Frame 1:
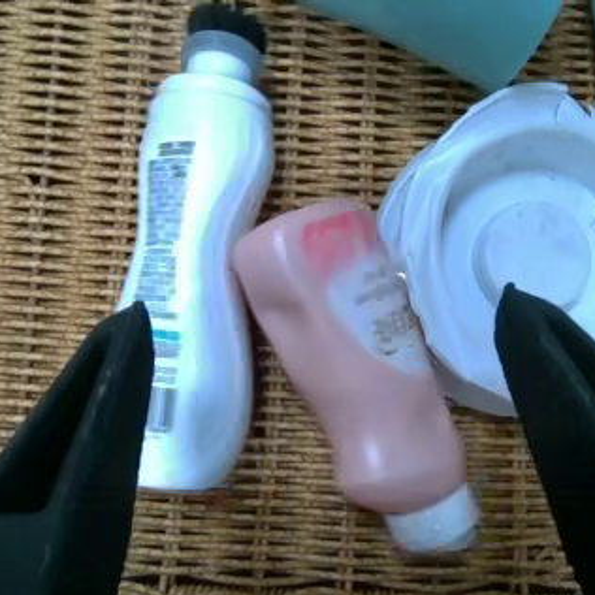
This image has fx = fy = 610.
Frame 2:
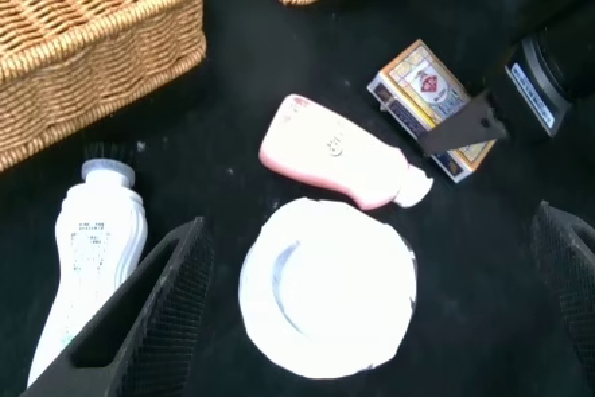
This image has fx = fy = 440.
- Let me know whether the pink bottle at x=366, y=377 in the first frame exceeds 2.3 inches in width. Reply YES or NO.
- NO
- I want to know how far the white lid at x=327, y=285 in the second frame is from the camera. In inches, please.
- Approximately 9.6 inches
